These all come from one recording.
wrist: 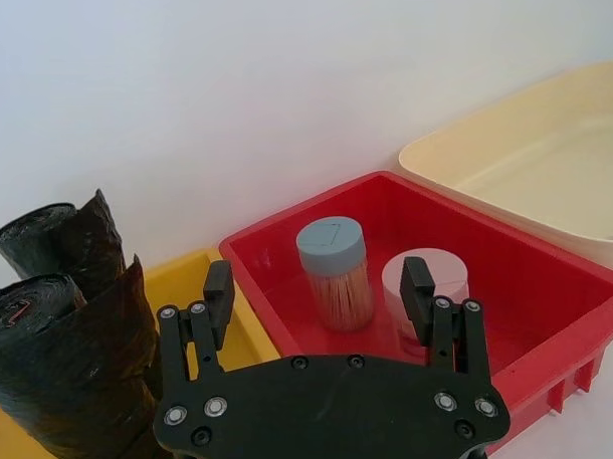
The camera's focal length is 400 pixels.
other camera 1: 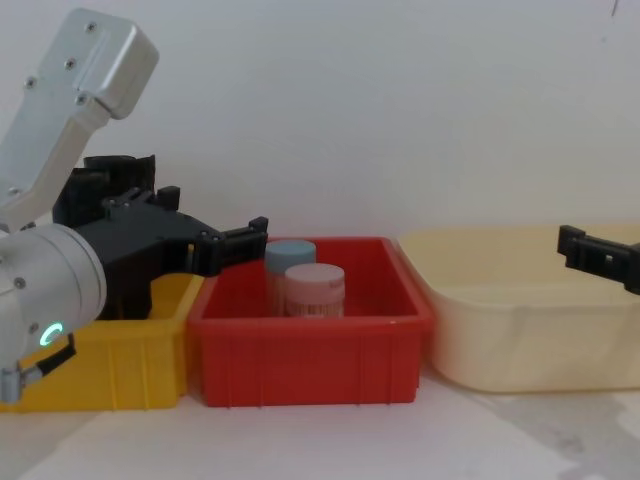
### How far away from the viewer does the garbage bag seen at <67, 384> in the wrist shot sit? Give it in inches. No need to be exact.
roughly 6 inches

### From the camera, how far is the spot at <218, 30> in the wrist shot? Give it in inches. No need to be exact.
roughly 12 inches

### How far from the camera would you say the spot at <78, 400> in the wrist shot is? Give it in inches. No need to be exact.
roughly 6 inches

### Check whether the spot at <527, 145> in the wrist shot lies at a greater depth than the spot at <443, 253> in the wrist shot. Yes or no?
yes

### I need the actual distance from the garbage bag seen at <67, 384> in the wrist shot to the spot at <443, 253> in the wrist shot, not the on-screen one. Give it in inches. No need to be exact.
roughly 8 inches

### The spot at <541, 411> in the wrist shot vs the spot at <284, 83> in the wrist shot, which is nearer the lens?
the spot at <541, 411> in the wrist shot

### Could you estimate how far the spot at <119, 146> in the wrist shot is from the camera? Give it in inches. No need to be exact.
roughly 12 inches

